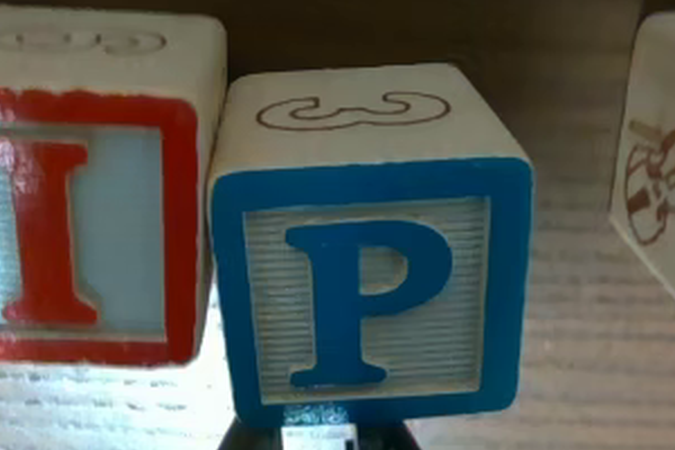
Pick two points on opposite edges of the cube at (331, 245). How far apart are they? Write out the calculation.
Real size ≈ 2.9 cm
Edge pixels: (213, 250), (528, 238)
Size in the image = √((528 − 213)² + (250 − 238)²) = 315 px
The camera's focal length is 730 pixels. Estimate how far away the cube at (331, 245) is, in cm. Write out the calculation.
Distance = focal length × real size / size in the image = 730 × 2.9 / 315 = 6.7 cm
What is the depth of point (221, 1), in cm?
8.9
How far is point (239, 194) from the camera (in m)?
0.07
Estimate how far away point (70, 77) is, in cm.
6.4
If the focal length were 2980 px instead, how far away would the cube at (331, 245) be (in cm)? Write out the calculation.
Distance = focal length × real size / size in the image = 2980 × 2.9 / 315 = 27.4 cm
